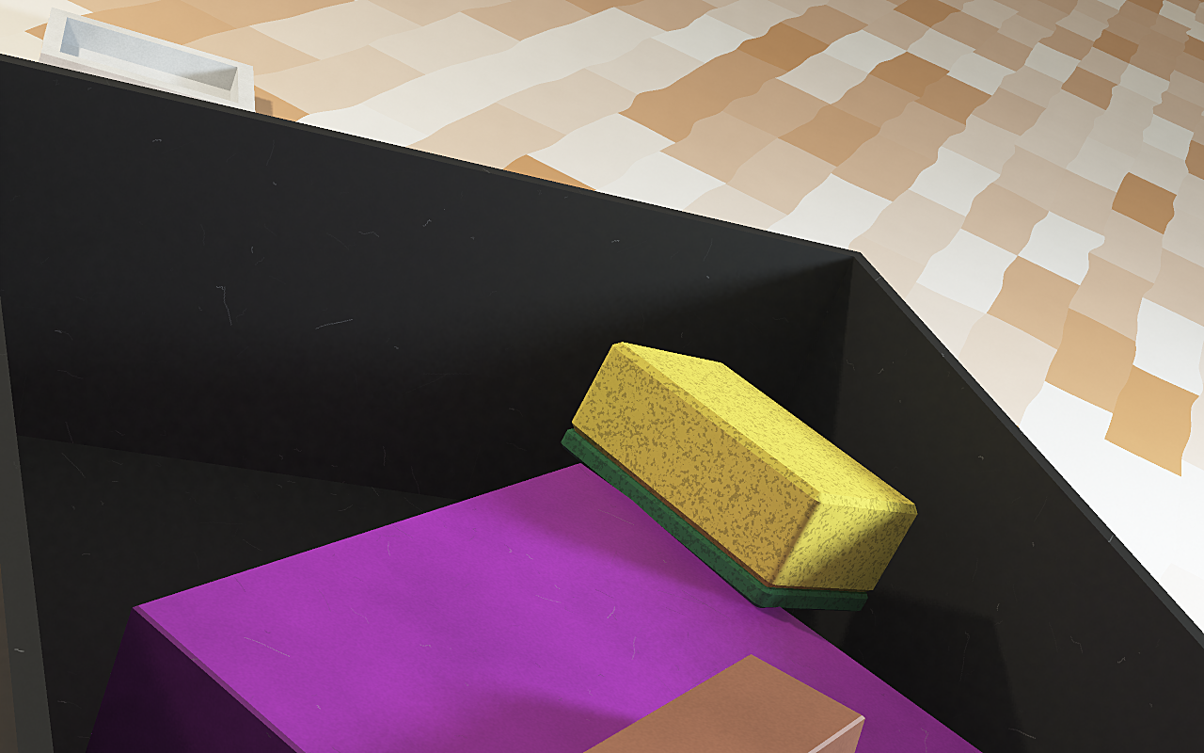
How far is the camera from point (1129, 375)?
1.043 metres

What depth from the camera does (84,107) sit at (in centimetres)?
54.0

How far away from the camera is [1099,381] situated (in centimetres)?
101.5

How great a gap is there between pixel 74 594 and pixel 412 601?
0.400 ft

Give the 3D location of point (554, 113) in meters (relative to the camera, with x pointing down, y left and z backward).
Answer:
(-0.146, 0.026, -1.074)

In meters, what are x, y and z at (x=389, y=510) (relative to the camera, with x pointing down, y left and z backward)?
(0.044, 0.069, -0.629)

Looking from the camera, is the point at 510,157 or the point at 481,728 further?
the point at 510,157

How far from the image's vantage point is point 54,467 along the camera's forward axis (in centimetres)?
57.9

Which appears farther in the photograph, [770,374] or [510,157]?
[510,157]

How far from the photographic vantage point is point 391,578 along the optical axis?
1.522ft

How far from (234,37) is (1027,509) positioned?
1.896 feet

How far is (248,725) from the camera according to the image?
0.402m

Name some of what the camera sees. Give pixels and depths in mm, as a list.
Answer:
- sponge (738, 480): 523 mm

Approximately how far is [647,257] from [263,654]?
0.245 metres

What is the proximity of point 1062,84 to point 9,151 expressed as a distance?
128.5cm

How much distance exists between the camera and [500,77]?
43.13 inches

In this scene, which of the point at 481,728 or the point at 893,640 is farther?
the point at 893,640

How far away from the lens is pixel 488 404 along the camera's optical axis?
63.5 centimetres
